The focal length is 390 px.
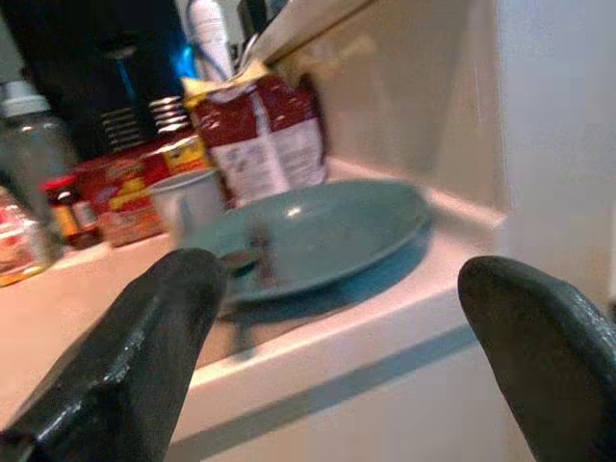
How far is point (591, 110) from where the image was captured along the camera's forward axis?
9.69 inches

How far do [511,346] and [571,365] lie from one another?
1.8cm

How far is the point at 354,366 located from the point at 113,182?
1.386 feet

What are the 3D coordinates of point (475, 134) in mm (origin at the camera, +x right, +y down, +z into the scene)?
(107, -64, 258)

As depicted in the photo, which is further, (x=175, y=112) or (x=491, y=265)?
(x=175, y=112)

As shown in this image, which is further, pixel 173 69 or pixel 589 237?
pixel 173 69

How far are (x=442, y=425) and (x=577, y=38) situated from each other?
282 mm

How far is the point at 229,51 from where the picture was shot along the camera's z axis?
2.380ft

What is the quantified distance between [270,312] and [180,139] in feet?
1.145

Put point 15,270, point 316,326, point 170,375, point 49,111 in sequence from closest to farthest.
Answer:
1. point 170,375
2. point 316,326
3. point 15,270
4. point 49,111

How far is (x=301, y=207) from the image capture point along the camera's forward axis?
424 millimetres

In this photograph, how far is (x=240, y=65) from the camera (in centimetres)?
74.7

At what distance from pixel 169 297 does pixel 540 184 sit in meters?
0.254

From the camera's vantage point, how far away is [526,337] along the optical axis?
0.076 metres

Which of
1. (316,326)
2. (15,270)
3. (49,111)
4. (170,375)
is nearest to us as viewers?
(170,375)

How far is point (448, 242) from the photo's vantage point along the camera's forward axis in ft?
1.002

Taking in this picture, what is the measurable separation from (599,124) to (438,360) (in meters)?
0.188

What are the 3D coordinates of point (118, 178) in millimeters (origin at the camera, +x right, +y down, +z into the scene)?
(-258, -71, 520)

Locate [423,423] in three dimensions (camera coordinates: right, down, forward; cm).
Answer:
(8.4, 14.7, 30.2)

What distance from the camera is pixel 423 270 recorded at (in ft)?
0.931

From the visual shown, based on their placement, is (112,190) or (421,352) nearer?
(421,352)

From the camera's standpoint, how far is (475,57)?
0.237m

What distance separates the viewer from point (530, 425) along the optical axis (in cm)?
7.8
